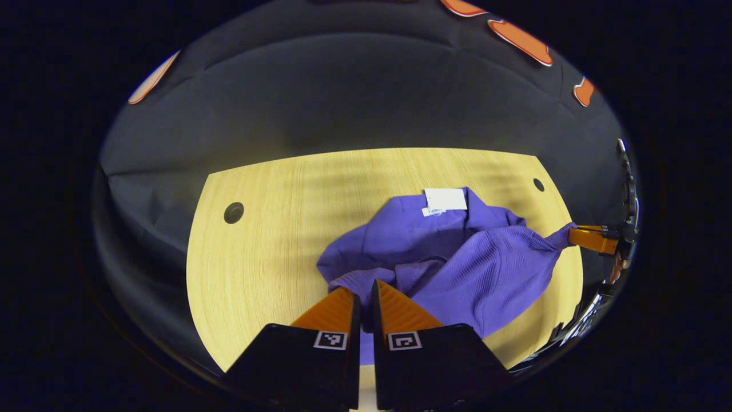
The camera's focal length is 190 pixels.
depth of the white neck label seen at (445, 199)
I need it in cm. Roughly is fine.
37 centimeters

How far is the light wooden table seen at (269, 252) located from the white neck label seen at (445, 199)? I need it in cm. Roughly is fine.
38 centimeters

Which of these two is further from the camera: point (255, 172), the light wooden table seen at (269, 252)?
point (255, 172)

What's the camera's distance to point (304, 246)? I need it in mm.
325 millimeters

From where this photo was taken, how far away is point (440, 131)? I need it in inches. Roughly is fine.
14 inches

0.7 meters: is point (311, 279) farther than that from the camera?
no

